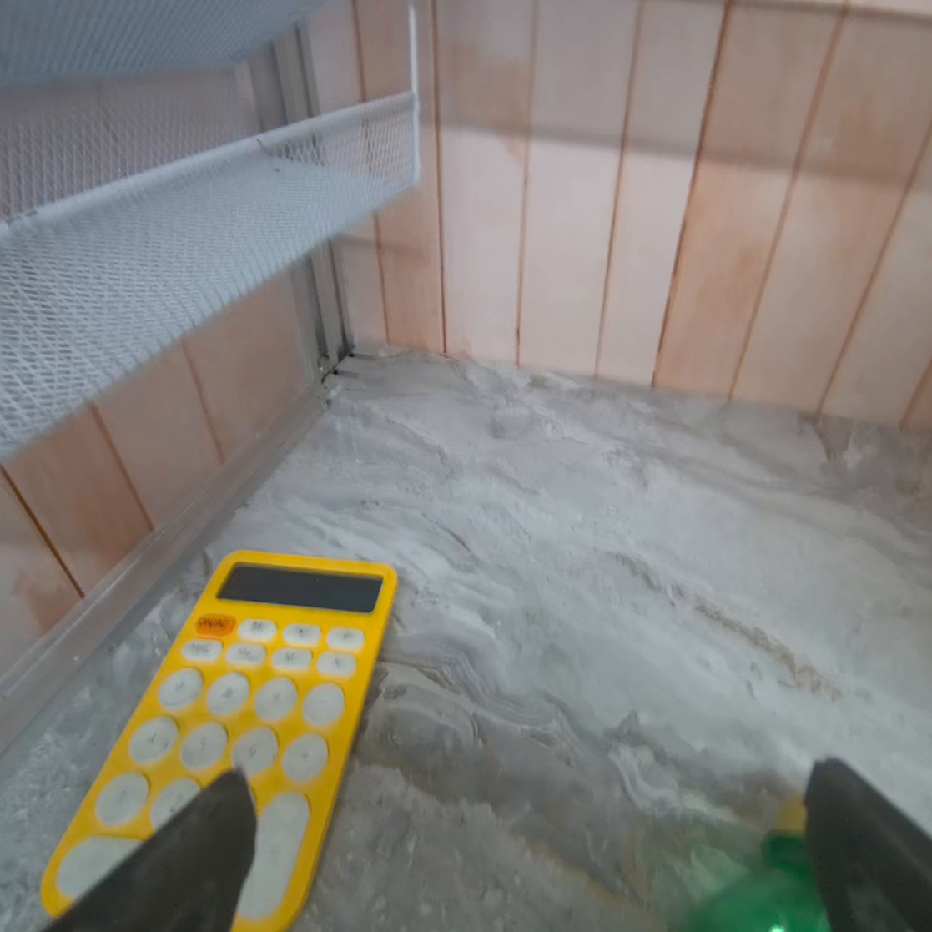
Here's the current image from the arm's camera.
- Side of the crumpled green bottle with respect to the end effector: left or right?
- right
- How far is the yellow calculator from where the fingertips are?
- 0.173 m
- Along the tool's pointing axis, how far past the tip is the crumpled green bottle?
- 0.031 m
- What vertical correction in the tool frame aligns the tool tip with the crumpled green bottle?
- down: 0.089 m
